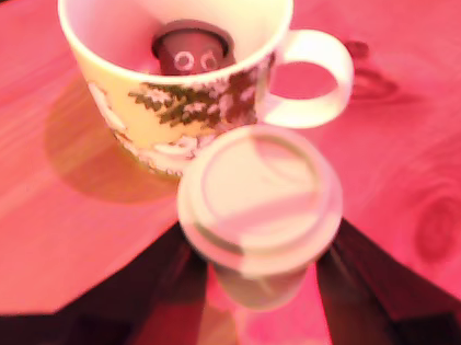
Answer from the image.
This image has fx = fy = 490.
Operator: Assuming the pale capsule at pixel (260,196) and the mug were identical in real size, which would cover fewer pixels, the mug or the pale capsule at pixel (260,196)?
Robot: the mug
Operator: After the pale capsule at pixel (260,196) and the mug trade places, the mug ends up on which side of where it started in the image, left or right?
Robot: right
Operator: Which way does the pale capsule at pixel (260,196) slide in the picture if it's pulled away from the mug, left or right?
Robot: right
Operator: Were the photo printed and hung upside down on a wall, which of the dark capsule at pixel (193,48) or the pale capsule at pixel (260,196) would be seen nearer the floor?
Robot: the dark capsule
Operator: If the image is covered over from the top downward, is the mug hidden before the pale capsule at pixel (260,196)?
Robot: yes
